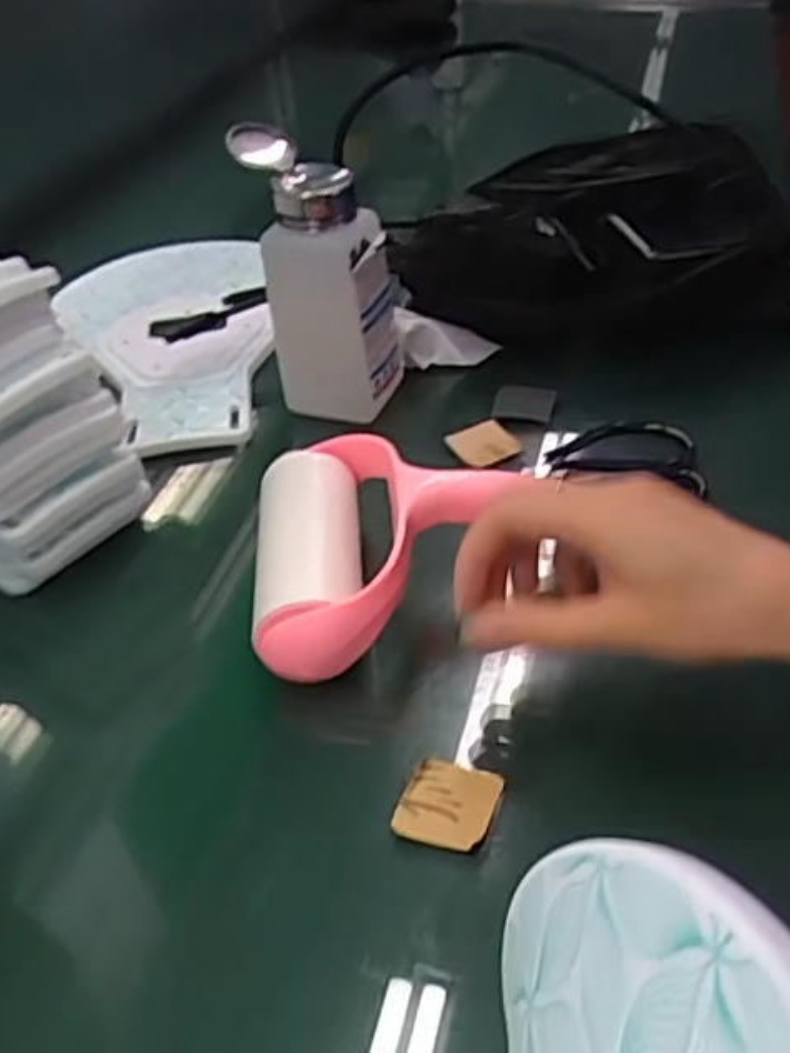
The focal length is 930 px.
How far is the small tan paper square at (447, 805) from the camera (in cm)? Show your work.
Edges: (401, 795), (493, 819)
Physical span ≈ 3.4 cm
Apparent span = sqrt((493 - 401)^2 + (819 - 795)^2) = 95 px
Distance from the camera = focal length * physical span / apparent span = 930 * 3.4 / 95 = 33.3 cm
